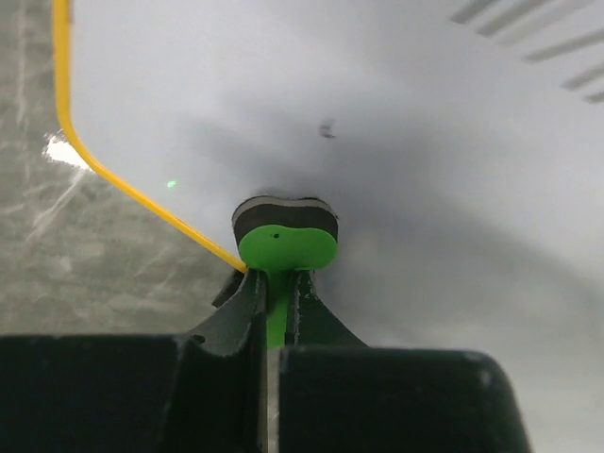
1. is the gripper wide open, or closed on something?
closed on something
2. Please tell me the depth of the spot at (158, 128) as seen from the camera. (Unit: mm) No need to be exact.
176 millimeters
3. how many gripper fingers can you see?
two
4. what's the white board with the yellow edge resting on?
It's resting on a grey, marbled-looking surface.
5. Please tell me the depth of the small green eraser at (283, 236) as seen from the camera. (Unit: mm) No need to be exact.
131 millimeters
